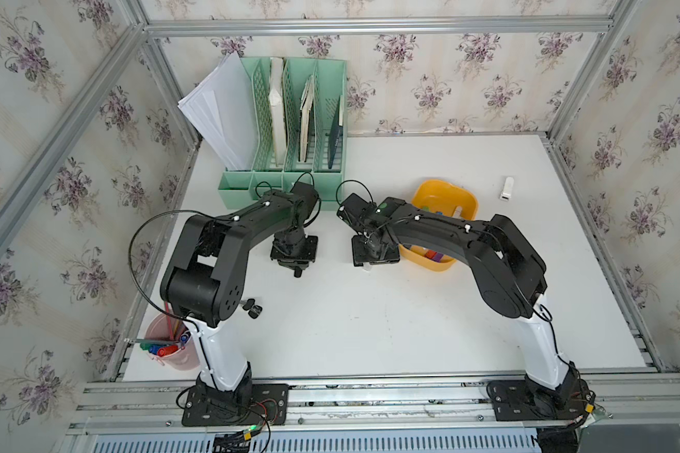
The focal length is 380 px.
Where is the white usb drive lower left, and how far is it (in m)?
(292, 311), 0.898 m
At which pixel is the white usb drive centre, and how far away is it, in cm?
(356, 276), 92.4 cm
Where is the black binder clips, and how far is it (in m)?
(255, 312), 0.857 m
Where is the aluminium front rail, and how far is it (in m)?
(344, 407), 0.752 m
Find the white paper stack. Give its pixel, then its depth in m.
(224, 108), 0.965 m
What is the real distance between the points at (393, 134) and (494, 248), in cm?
74.1
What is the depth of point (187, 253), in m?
0.51
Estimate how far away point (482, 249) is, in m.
0.53
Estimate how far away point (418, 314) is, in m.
0.87
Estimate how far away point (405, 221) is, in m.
0.66
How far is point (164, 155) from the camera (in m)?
1.12
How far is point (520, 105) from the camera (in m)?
1.21
